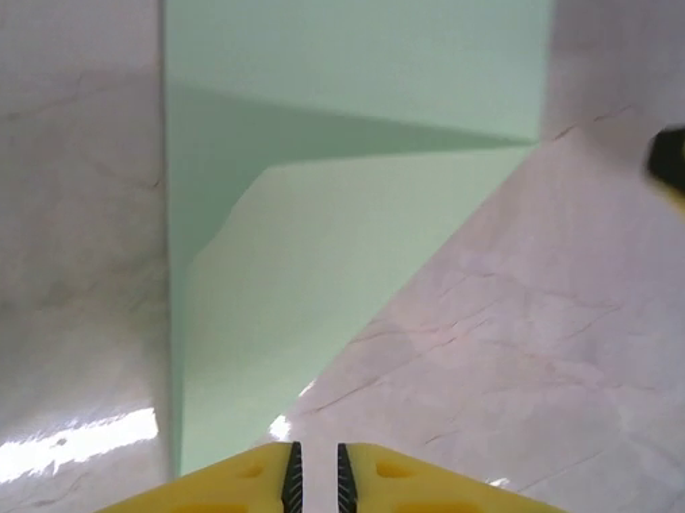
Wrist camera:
Estimate the camera's range to the point at (555, 246). In mm, please. Number only.
Answer:
207
Say the depth of the point at (481, 6). In mm, please. Number only.
Answer:
168
Let me know the depth of the point at (204, 361). In mm, please. Number only.
Answer:
133
Tell me the distance from the viewpoint to the point at (593, 392). In mm, please. Number only.
Answer:
239
Distance from camera: which is greater, the point at (641, 29) or the point at (342, 126)?
Answer:
point at (641, 29)
